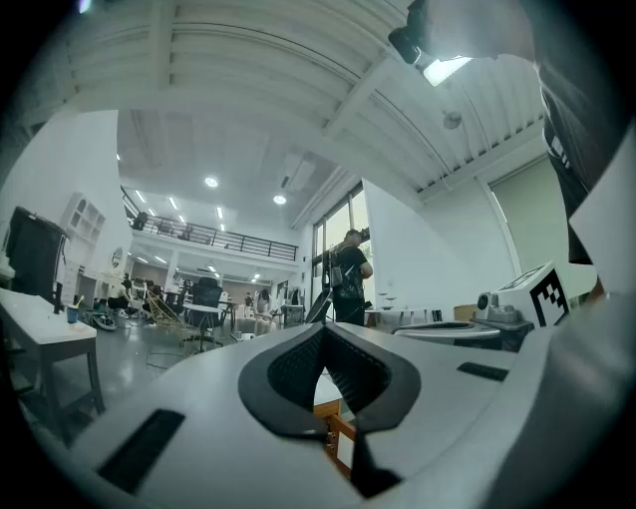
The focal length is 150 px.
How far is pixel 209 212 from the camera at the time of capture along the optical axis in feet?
19.919

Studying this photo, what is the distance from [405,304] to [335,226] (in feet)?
12.506

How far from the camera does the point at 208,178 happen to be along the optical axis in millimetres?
4461

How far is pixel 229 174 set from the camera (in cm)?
510.5

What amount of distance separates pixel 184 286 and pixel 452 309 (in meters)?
5.265

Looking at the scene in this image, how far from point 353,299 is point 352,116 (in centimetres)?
194.4

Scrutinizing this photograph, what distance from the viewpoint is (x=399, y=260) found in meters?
2.588

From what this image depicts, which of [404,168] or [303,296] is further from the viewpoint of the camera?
[303,296]

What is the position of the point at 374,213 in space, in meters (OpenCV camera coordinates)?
(1.328, -0.978, 3.354)

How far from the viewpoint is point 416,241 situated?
2331 millimetres

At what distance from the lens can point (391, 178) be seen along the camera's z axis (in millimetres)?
1823

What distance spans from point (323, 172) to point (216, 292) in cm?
484.4

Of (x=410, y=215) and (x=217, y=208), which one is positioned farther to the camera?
(x=217, y=208)

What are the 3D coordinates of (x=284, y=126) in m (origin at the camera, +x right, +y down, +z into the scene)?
(-0.329, -1.246, 1.181)

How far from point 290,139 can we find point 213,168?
5.576m

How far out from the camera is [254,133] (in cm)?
371.3

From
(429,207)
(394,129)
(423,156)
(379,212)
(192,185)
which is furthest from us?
(192,185)

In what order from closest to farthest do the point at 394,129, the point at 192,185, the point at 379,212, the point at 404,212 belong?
the point at 394,129
the point at 404,212
the point at 379,212
the point at 192,185

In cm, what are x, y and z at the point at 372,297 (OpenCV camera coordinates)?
(127.4, 102.5, 335.7)

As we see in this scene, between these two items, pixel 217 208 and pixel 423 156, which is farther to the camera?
pixel 217 208

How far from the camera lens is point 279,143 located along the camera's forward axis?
404.5 cm

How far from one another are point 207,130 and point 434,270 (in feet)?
22.877

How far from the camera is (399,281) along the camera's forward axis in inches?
98.38
